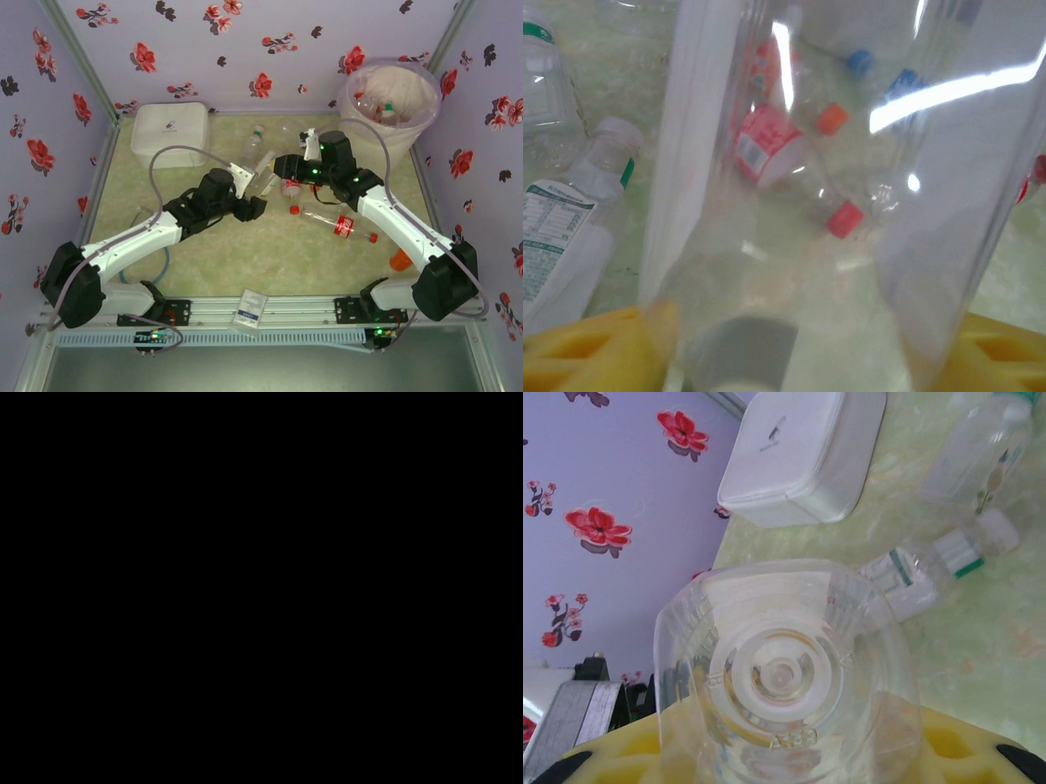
The white-labelled bottle at pixel <564, 237> sits on which side of the fingers, left or right?

Left.

how far in front of the tool tip is the white-labelled bottle at pixel <564, 237>, along the approach

3.3 inches.

